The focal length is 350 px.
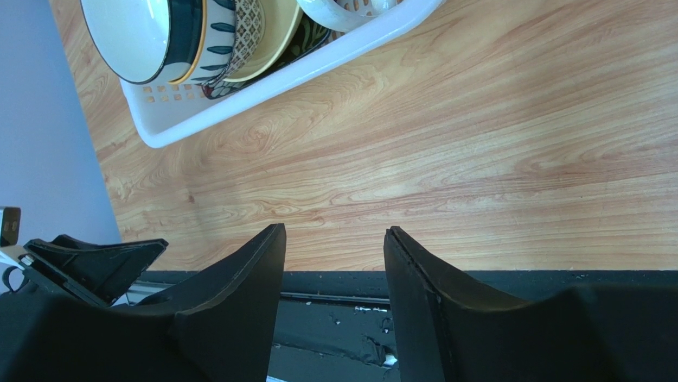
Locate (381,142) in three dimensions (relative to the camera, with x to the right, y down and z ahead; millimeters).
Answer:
(37, -42, 307)

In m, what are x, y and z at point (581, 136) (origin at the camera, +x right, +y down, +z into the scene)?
(0.152, -0.034, 0.219)

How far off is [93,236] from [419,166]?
781 mm

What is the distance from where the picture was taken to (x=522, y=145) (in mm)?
240

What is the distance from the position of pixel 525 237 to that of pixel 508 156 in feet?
0.20

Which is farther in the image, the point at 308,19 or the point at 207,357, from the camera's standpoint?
the point at 308,19

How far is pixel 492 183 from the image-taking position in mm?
258

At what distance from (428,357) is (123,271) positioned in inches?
15.69

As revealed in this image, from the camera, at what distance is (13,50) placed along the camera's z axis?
2.262ft

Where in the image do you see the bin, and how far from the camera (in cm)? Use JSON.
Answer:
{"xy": [260, 85], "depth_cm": 22.7}

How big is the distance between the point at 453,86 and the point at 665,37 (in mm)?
115

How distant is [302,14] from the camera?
292 millimetres

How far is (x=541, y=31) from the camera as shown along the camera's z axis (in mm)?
220

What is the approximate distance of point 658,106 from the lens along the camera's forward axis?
19.5 cm

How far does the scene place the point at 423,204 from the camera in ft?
0.97

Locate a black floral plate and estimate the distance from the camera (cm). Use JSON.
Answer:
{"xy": [311, 39], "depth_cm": 29.2}

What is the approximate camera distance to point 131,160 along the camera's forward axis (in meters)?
0.64

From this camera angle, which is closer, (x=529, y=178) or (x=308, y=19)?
(x=529, y=178)

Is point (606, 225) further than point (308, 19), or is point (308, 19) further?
point (308, 19)
